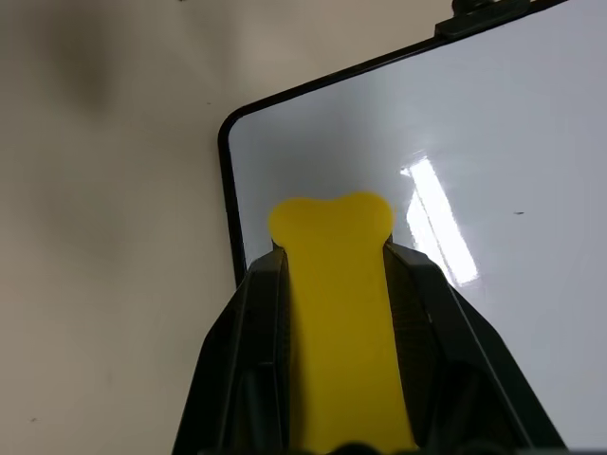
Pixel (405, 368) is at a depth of 7.8 centimetres.
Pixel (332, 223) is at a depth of 9.6 centimetres.
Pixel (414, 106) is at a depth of 11.9 centimetres.
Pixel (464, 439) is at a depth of 6.6 centimetres.
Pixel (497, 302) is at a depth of 10.1 centimetres.
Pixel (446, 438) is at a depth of 6.8 centimetres.
